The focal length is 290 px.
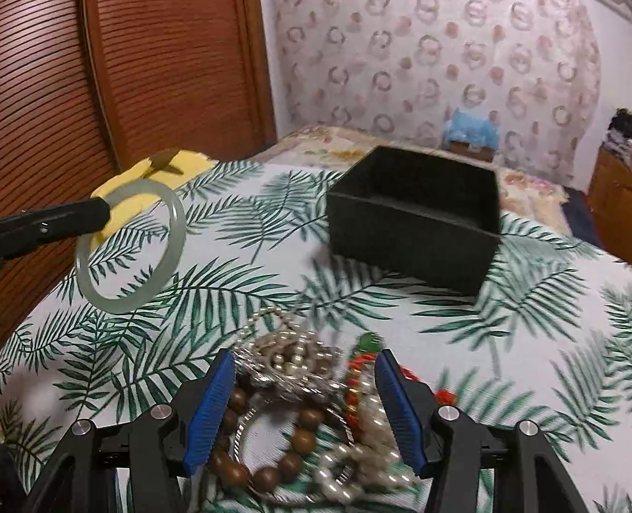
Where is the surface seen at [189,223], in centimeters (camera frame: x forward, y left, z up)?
(30.4, 14.3, 3.9)

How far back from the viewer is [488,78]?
4.483 ft

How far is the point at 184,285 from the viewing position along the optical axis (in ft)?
0.740

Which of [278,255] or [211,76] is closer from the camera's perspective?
[278,255]

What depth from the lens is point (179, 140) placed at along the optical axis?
903 mm

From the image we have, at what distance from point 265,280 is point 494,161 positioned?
78.55 inches

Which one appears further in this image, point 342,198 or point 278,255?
point 278,255

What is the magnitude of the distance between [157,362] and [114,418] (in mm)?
53

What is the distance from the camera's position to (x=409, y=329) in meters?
0.177

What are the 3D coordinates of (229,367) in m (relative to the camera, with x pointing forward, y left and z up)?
(0.104, 0.034, -0.043)

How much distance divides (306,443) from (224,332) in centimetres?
9.9

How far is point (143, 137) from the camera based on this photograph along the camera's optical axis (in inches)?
29.76

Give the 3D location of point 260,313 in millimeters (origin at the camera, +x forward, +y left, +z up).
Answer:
(195, 39, -39)

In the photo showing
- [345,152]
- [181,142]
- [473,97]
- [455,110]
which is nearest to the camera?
[181,142]

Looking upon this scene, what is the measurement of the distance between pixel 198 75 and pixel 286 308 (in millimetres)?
1080

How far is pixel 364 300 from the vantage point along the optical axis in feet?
0.656

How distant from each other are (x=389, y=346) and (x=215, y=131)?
114.1cm

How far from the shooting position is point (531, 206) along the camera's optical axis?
0.850m

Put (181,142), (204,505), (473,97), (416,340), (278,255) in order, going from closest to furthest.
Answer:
(204,505) < (416,340) < (278,255) < (181,142) < (473,97)

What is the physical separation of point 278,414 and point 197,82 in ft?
3.732

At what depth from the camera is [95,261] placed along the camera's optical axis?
0.890ft

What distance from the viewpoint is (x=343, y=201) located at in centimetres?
20.1

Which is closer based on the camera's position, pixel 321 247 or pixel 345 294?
pixel 345 294
